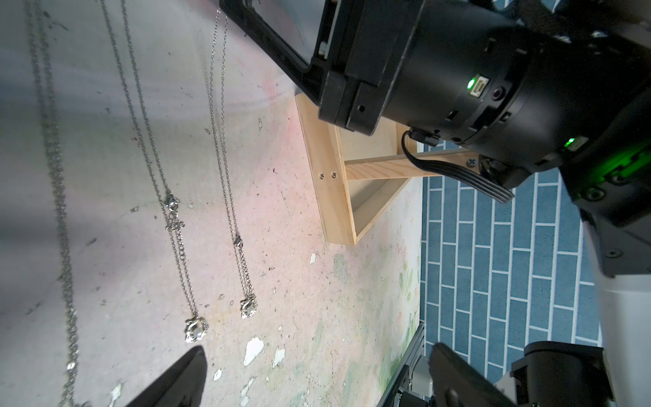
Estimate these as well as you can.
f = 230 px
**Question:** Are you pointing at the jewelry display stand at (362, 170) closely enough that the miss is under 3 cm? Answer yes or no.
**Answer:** no

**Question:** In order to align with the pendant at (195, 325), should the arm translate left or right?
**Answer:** left

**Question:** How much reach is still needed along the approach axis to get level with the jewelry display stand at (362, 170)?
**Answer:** 6 in

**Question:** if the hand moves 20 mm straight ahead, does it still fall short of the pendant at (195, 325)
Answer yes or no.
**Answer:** yes

